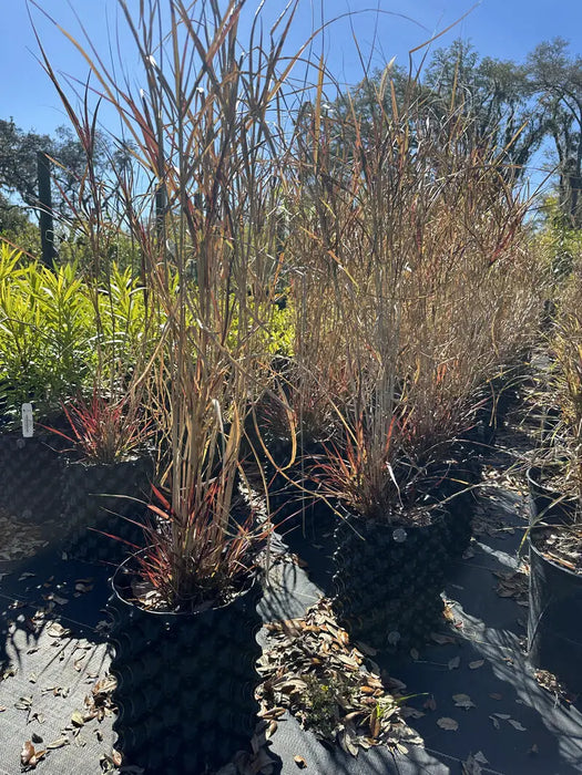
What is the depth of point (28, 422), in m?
2.359
